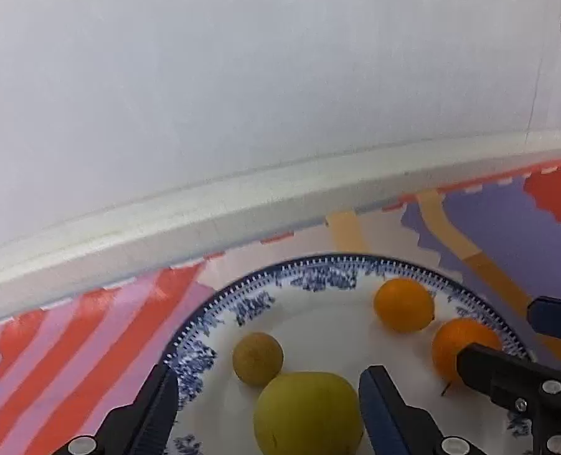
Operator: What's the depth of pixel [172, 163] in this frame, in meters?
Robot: 0.249 m
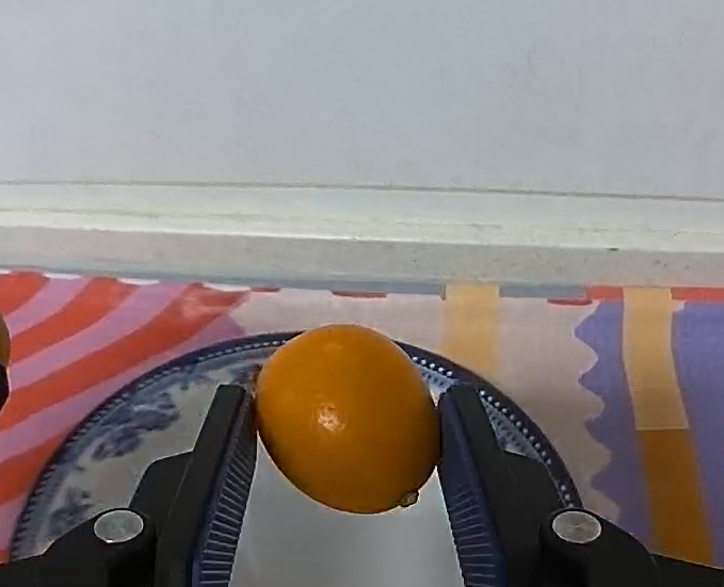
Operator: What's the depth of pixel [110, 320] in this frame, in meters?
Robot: 0.333 m
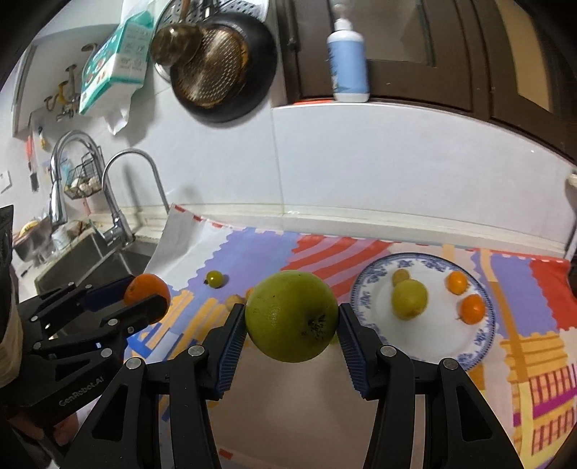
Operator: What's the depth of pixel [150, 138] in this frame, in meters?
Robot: 0.422 m
